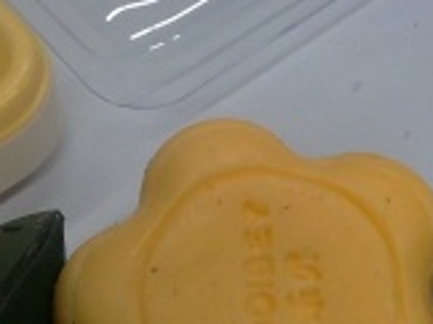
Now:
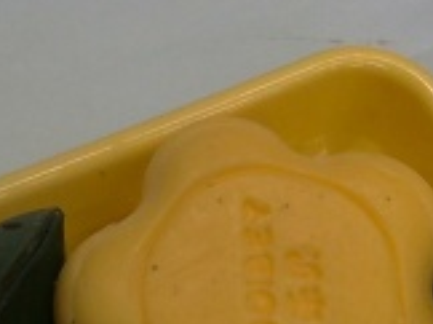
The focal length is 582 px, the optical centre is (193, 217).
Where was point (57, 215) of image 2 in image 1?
on the gripper
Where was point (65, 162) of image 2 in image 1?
out of view
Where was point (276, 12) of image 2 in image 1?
out of view
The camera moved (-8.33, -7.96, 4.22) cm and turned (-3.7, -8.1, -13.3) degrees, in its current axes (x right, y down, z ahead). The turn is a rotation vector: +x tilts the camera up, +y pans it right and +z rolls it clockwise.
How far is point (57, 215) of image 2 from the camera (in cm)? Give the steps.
In image 1: it moves with the camera, so can't triangulate
Estimated depth ≈ 10.9 cm
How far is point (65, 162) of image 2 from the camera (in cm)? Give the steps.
In image 1: out of view, so can't triangulate
Estimated depth ≈ 11.5 cm
